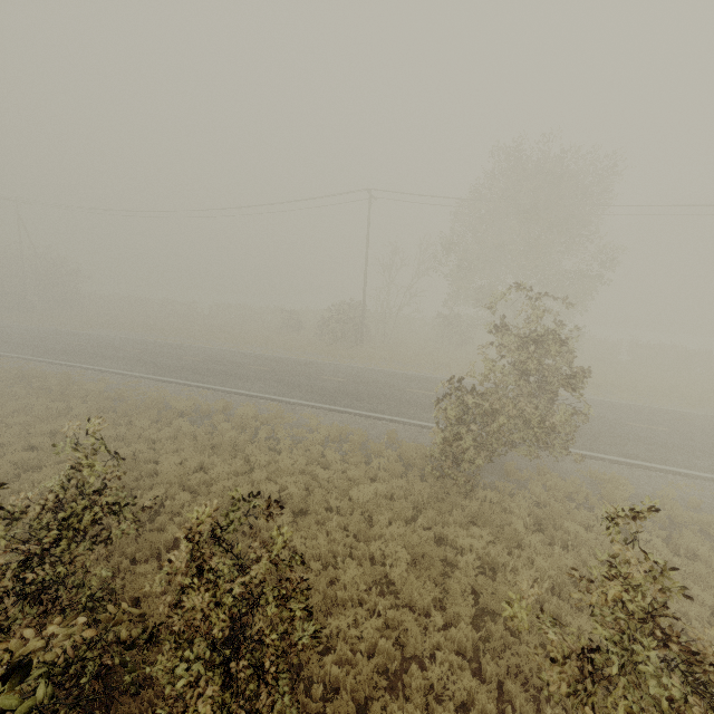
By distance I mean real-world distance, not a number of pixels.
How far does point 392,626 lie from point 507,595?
238 cm

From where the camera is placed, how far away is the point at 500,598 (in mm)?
7195

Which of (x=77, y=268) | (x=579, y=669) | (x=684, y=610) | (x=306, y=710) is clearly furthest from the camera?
(x=77, y=268)

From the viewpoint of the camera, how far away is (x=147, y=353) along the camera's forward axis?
79.3 ft

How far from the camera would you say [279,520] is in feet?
30.1

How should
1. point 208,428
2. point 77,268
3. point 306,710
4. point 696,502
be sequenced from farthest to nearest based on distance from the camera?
point 77,268
point 208,428
point 696,502
point 306,710

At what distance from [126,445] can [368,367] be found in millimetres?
14103

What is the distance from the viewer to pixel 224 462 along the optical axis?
11.8 m

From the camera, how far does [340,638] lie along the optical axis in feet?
20.9

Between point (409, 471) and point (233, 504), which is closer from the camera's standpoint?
point (233, 504)

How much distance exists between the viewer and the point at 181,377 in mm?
19812

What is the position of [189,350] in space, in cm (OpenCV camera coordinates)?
(-1190, -44, 2531)

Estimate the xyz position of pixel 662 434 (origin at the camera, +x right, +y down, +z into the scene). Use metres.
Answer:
(12.76, 3.24, 14.93)

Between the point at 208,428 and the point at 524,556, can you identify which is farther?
the point at 208,428

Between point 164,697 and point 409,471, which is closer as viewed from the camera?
point 164,697

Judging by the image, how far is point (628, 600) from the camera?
368 cm

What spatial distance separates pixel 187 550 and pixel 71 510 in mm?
2154

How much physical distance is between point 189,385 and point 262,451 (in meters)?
8.48

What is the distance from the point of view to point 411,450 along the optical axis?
12680 millimetres

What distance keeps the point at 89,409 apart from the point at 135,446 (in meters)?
5.15
